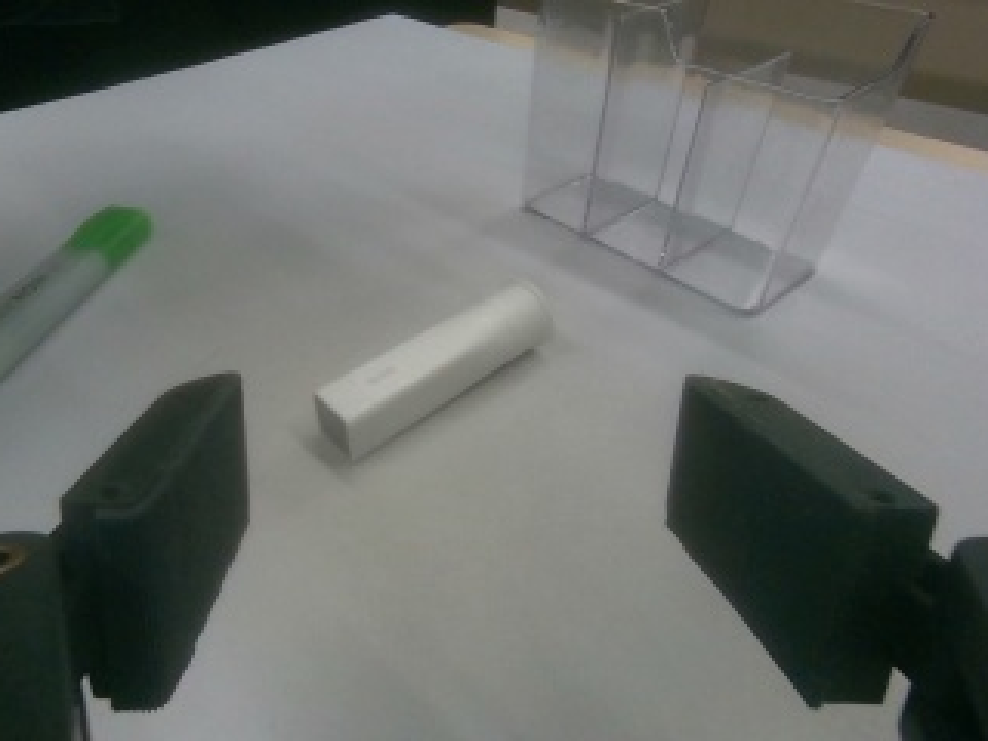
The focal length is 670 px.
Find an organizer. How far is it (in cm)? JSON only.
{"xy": [708, 106], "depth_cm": 23.9}
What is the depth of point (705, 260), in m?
0.269
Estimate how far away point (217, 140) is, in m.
0.410
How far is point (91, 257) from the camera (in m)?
0.290
